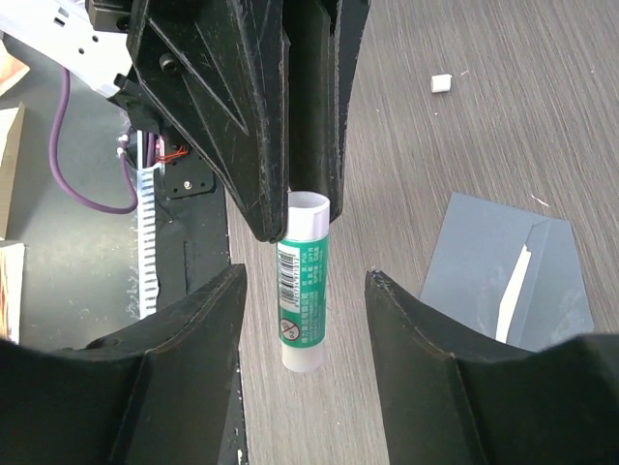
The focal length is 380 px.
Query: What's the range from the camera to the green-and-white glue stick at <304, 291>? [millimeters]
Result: 139 millimeters.
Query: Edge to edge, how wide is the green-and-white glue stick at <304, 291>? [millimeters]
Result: 18 millimeters.
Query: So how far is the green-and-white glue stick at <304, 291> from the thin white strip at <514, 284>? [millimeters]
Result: 354 millimeters.
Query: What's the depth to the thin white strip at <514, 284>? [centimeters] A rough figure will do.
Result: 41 centimeters.
